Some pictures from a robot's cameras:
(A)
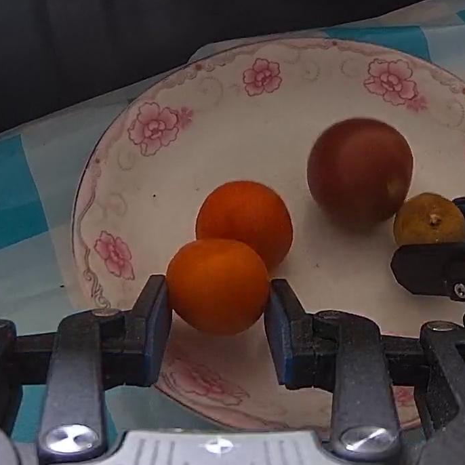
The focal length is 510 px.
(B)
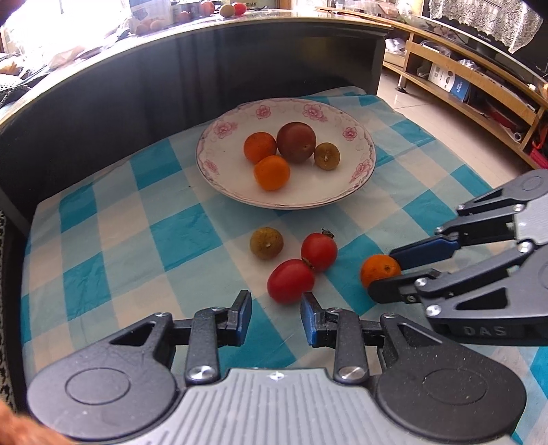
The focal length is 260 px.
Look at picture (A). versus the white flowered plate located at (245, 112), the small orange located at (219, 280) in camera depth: closer
